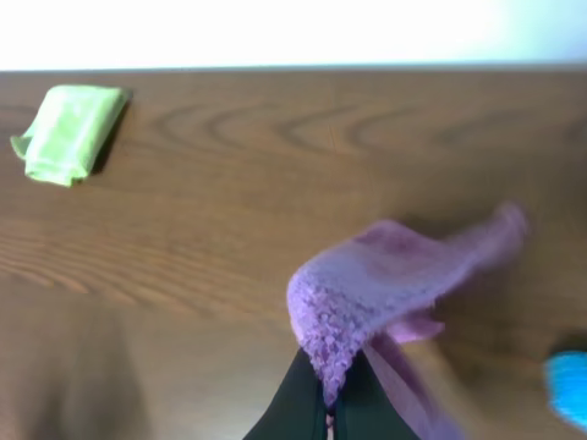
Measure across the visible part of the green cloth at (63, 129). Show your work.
Real size ≈ 15.3 cm
Opposite edges: (38, 180), (86, 86)
Size in the image = √((86 − 38)² + (180 − 86)²) = 106 px
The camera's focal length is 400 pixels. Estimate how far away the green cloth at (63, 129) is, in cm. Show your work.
Distance = focal length × real size / size in the image = 400 × 15.3 / 106 = 57.7 cm
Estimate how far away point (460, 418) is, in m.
0.350
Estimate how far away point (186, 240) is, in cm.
48.9
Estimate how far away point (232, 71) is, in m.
0.575
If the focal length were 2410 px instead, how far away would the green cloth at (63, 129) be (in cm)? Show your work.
Distance = focal length × real size / size in the image = 2410 × 15.3 / 106 = 347.9 cm
